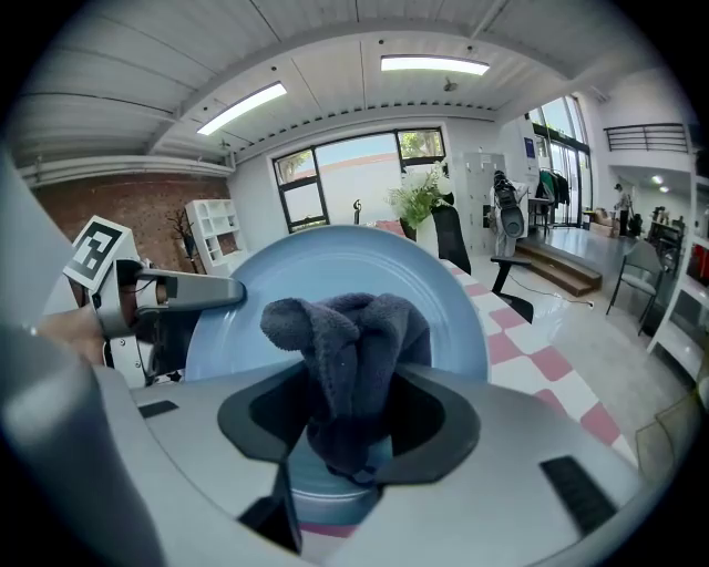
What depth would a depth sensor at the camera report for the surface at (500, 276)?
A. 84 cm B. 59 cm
A
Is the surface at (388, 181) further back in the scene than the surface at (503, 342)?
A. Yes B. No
A
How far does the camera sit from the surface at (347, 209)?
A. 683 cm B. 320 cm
B
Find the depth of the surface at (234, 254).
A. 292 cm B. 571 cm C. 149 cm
A
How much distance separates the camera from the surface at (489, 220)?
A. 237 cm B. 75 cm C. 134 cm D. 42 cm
A
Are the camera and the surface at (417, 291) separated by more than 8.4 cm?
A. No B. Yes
B
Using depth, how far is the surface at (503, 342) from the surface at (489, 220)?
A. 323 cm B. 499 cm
A
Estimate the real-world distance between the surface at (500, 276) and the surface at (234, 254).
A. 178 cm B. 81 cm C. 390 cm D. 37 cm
C
